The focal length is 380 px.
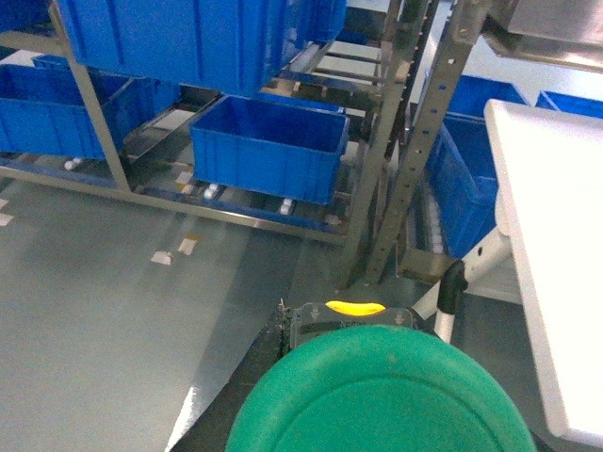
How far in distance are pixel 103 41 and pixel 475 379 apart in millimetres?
710

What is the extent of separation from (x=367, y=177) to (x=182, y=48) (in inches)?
18.43

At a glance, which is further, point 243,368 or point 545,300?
point 545,300

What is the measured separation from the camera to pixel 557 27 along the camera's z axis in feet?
1.626

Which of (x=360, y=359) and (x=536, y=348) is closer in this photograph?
(x=360, y=359)

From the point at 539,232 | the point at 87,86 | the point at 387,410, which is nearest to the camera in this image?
the point at 387,410

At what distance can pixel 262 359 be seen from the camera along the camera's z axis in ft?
0.263

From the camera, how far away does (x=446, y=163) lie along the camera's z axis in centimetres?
97.3

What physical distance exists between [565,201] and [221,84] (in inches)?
20.11

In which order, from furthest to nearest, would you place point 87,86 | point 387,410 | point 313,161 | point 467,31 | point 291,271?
point 291,271, point 313,161, point 87,86, point 467,31, point 387,410

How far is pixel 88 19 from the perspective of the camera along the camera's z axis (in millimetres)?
573

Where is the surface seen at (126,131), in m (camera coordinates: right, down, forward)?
(-0.635, -0.359, 1.316)

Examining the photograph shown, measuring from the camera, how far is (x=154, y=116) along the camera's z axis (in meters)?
1.453

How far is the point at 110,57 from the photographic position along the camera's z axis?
60.2cm

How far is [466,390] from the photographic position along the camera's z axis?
6.2 centimetres

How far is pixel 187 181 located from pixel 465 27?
114.5cm

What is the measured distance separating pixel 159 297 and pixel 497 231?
3.093 feet

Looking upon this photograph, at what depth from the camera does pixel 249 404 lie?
0.229ft

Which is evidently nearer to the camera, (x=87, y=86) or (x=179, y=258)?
(x=87, y=86)

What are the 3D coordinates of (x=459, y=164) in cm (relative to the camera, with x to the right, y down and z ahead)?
(34.5, -15.9, 86.3)

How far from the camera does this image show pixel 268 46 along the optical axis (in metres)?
0.583

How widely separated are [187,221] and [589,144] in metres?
1.177

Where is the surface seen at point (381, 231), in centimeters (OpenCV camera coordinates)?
(19.6, -0.7, 102.3)
